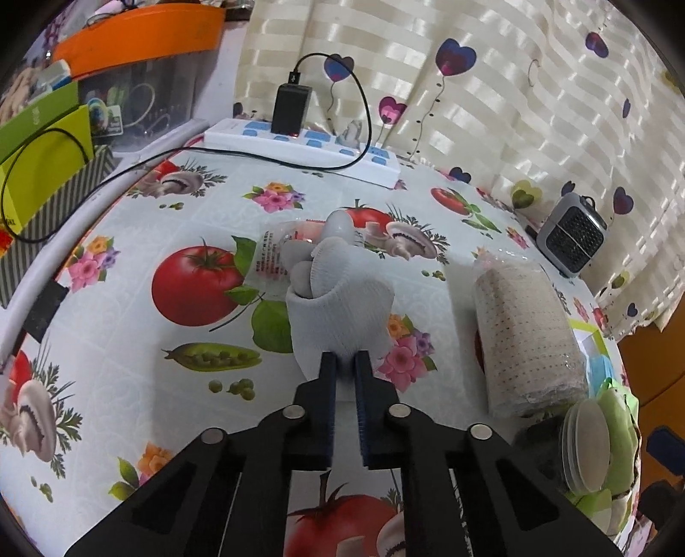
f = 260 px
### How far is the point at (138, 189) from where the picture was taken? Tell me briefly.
19.5 cm, roughly.

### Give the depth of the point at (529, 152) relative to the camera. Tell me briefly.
34.3 cm.

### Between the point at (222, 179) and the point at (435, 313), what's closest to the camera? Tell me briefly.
Should be the point at (435, 313).

